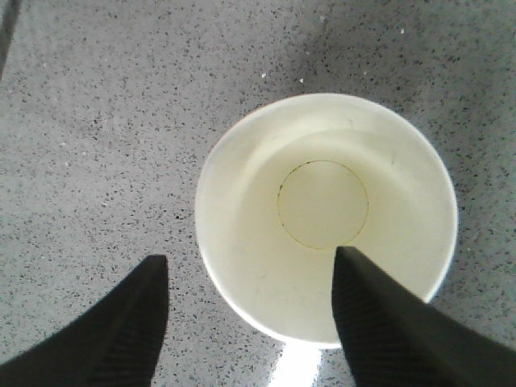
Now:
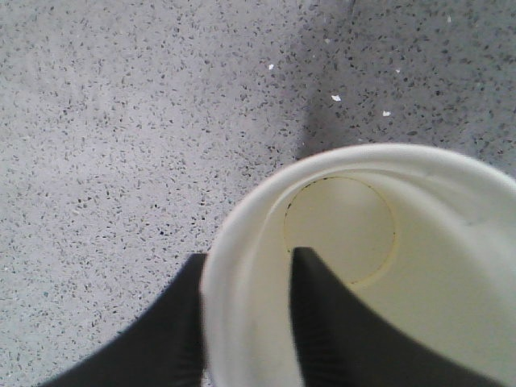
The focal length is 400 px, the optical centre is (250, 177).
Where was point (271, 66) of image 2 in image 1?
[263, 75]
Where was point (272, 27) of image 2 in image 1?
[263, 44]
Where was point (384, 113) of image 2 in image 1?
hidden
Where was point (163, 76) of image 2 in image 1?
[176, 88]
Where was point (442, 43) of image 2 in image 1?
[398, 49]
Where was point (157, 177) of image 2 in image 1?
[173, 171]
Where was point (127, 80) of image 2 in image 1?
[147, 92]
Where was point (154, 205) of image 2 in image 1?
[170, 194]
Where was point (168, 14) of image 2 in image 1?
[179, 38]
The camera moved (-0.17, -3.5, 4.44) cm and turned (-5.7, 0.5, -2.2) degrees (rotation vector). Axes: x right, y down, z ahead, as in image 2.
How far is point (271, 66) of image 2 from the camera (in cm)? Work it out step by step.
Same point in image 1: (263, 75)
Lens distortion: small
Corrected for the turn = (263, 75) rotated by (5.7, -0.5, 2.2) degrees = (265, 32)
Shift in y = 32 − 66 = -34 px
Pixels from centre = 32 − 177 = -145 px
Depth = (focal length × move down − pixels from centre × move ahead) ÷ shift = (400 × (-3.5) − (-145) × 4.44) ÷ (-34) = (-1400 − (-643.8)) ÷ (-34) = -756.2 ÷ (-34) = 22.2 cm
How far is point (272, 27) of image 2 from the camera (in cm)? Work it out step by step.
Same point in image 1: (263, 44)
Lens distortion: small
Corrected for the turn = (263, 44) rotated by (5.7, -0.5, 2.2) degrees = (266, -1)
Shift in y = -1 − 27 = -28 px
Pixels from centre = -1 − 177 = -178 px
Depth = (focal length × move down − pixels from centre × move ahead) ÷ shift = (400 × (-3.5) − (-178) × 4.44) ÷ (-28) = (-1400 − (-790.32)) ÷ (-28) = -609.68 ÷ (-28) = 21.8 cm
